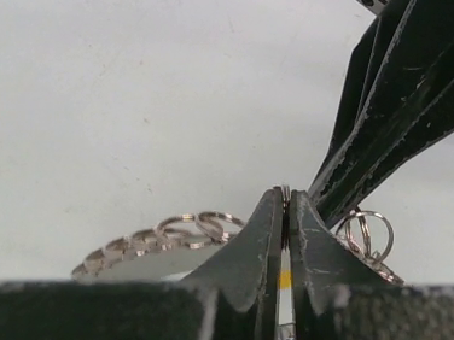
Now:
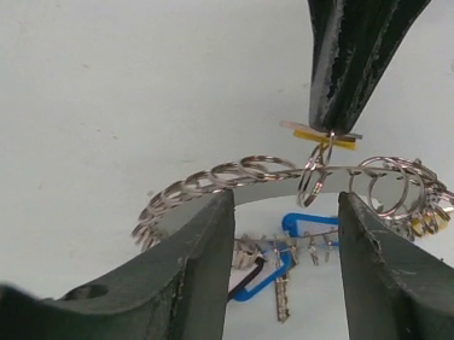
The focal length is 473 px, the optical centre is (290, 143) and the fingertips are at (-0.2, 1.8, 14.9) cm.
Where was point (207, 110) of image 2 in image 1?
[236, 194]
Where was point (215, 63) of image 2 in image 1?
[256, 157]
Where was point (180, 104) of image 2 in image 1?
[215, 181]
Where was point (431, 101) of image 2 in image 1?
[432, 254]
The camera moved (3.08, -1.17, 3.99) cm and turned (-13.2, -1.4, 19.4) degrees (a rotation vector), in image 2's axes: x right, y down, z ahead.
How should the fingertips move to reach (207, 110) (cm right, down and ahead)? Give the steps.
In image 1: (236, 194)
Lens distortion: small
With the camera's turn undone = (236, 194) rotated by (13.2, 1.4, -19.4) degrees = (249, 100)
Disparity in x = 249 − 207 = 42 px
Pixels from centre = 249 − 290 = -41 px
Depth = (focal length × move right − pixels from centre × move ahead) / disparity = (473 × 3.08 − (-41) × 3.99) / 42 = (1456.84 − (-163.59)) / 42 = 1620.43 / 42 = 38.6 cm
Right of the camera = (x − centre x) × depth / focal length = (207 − 290) × 38.6 / 473 = -6.8 cm
Down from the camera = (y − centre y) × depth / focal length = (110 − 143) × 38.6 / 473 = -2.7 cm
From the fingertips = (right, down, depth) − fingertips = (-6.8, -2.7, 38.6) − (-0.2, 1.8, 14.9) = (-6.6, -4.5, 23.7) cm
If I closed now, would that point be between the fingertips? no
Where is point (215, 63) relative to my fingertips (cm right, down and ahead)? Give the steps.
In image 1: (256, 157)
Lens distortion: small
With the camera's turn undone = (256, 157) rotated by (13.2, 1.4, -19.4) degrees = (255, 58)
Disparity in x = 255 − 215 = 40 px
Pixels from centre = 255 − 290 = -35 px
Depth = (focal length × move right − pixels from centre × move ahead) / disparity = (473 × 3.08 − (-35) × 3.99) / 40 = (1456.84 − (-139.65)) / 40 = 1596.49 / 40 = 39.9 cm
Right of the camera = (x − centre x) × depth / focal length = (215 − 290) × 39.9 / 473 = -6.3 cm
Down from the camera = (y − centre y) × depth / focal length = (63 − 143) × 39.9 / 473 = -6.7 cm
From the fingertips = (right, down, depth) − fingertips = (-6.3, -6.7, 39.9) − (-0.2, 1.8, 14.9) = (-6.1, -8.5, 25.0) cm
If I closed now, would that point be between the fingertips? no
